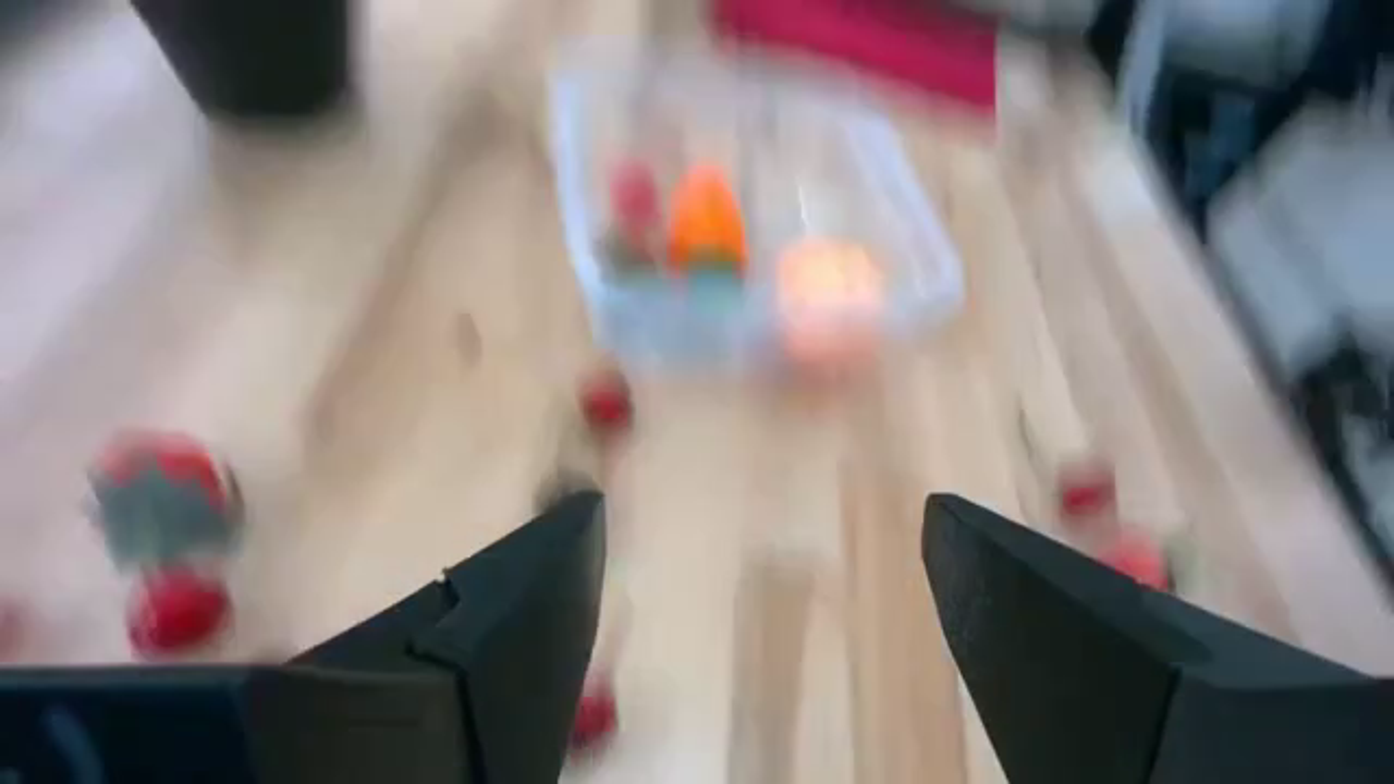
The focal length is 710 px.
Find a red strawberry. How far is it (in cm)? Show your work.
Pixel: (181, 606)
Opposite edges: (164, 571), (189, 646)
Size in the image = sqrt((189 - 164)**2 + (646 - 571)**2) = 79 px
True size ~ 2.4 cm
Distance = focal length * true size / size in the image = 710 * 2.4 / 79 = 21.6 cm
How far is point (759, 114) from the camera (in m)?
0.406
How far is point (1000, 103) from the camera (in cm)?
55.6
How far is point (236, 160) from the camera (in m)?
0.317
